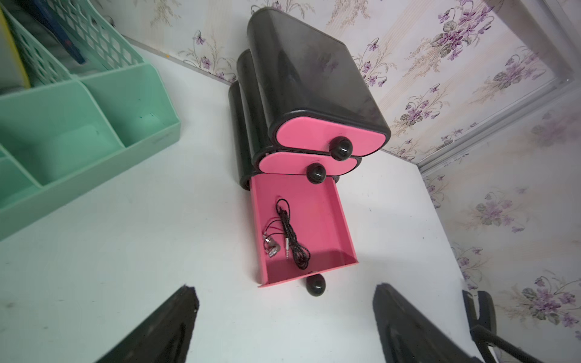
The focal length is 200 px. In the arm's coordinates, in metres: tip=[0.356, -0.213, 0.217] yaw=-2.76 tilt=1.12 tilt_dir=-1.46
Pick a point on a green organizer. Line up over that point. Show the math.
Green organizer: at (87, 124)
Going straight down, the gripper lands at: (205, 313)
Offset right in the image ≈ -0.185 m
Offset up in the image ≈ 0.185 m
Image right, in the arm's axes = (cos(yaw), sin(yaw)) = (cos(-2.76), sin(-2.76)) = (-0.928, -0.372)
Image up, in the arm's axes = (-sin(yaw), cos(yaw)) = (0.372, -0.928)
Move = offset right · image right + offset up · image up = -0.185 · (-0.928, -0.372) + 0.185 · (0.372, -0.928) = (0.240, -0.103) m
Goal = tip + move = (0.356, -0.213) + (0.240, -0.103) = (0.596, -0.316) m
Length of the move = √(0.240² + (-0.103)²) = 0.261 m
Already lined up (within 0.02 m)? 0.261 ≥ 0.02, so no
